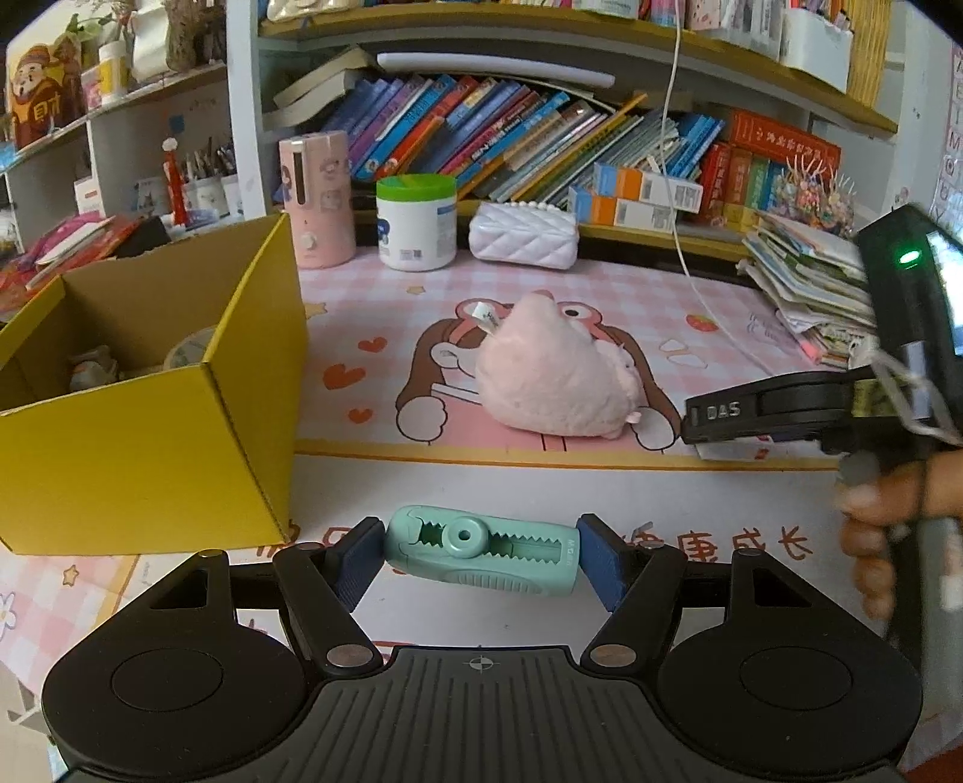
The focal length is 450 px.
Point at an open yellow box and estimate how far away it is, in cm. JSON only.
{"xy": [151, 386], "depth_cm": 13.7}
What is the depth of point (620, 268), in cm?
52.8
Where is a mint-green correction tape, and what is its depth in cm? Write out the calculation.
Position in the image: (482, 552)
Endpoints: (386, 536), (579, 565)
Size in pixels = sqrt((579 - 386)**2 + (565 - 536)**2) = 195 px
Real size ~ 6.1 cm
Depth = focal length * real size / size in pixels = 450 * 6.1 / 195 = 14.1 cm
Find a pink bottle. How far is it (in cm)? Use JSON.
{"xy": [316, 199], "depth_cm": 43.7}
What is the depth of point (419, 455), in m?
0.274
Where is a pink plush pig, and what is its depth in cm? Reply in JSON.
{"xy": [554, 374], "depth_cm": 25.0}
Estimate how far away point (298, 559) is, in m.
0.092
